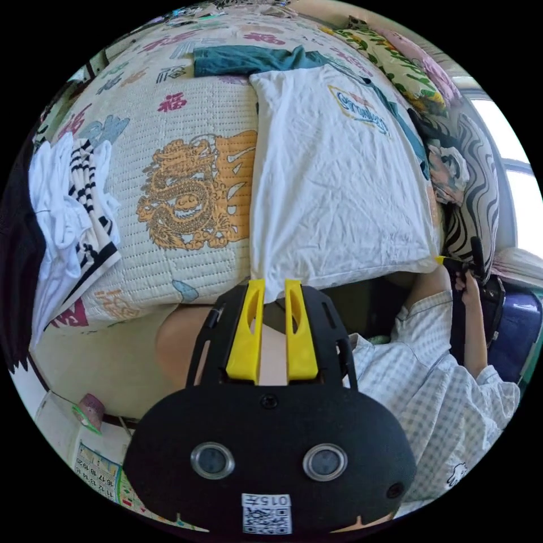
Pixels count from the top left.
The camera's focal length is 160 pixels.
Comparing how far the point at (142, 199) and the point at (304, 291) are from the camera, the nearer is the point at (304, 291).
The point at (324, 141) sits 206 mm from the camera.
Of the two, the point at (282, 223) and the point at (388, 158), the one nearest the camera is the point at (282, 223).
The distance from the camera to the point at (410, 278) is 508 mm.
